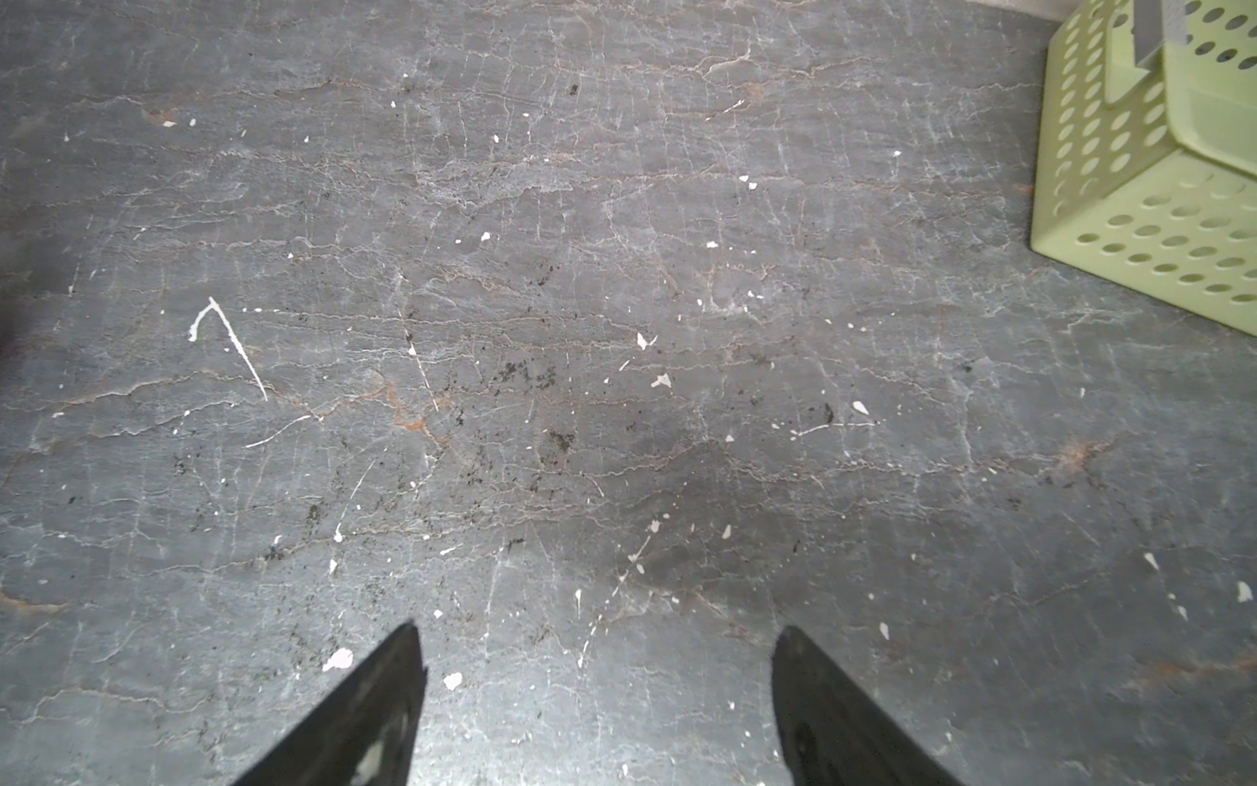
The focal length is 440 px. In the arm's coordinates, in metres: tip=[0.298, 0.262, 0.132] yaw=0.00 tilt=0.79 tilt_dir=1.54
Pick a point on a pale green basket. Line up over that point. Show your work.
Pale green basket: at (1123, 151)
Where the gripper would land: (589, 593)
Offset right in the image: about 0.285 m
Offset up in the image: about 0.207 m
Image right, in the arm's axes = (cos(yaw), sin(yaw)) = (cos(0.00), sin(0.00)) = (1.000, 0.000)
Image up, in the arm's axes = (-sin(yaw), cos(yaw)) = (0.000, 1.000)
Move = offset right * image right + offset up * image up = 0.285 * (1.000, 0.000) + 0.207 * (0.000, 1.000) = (0.285, 0.207) m
Goal = tip + move = (0.298, 0.262) + (0.285, 0.207) = (0.583, 0.469) m
Distance to move = sqrt(0.285^2 + 0.207^2) = 0.352 m
Lined up to begin with (within 0.02 m)? 0.352 >= 0.02, so no
